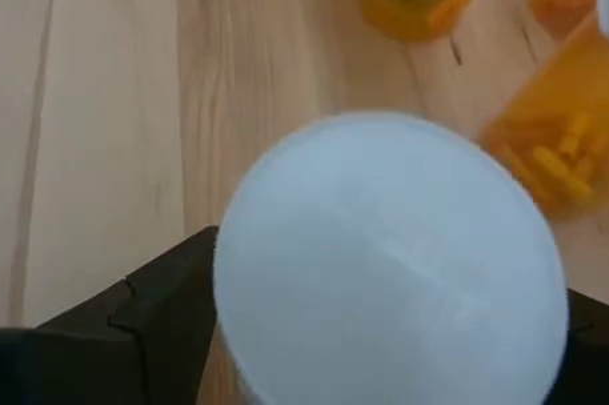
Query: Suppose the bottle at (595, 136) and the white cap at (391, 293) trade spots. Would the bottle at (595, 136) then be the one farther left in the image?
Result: yes
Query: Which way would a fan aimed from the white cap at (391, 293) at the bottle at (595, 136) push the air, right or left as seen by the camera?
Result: right
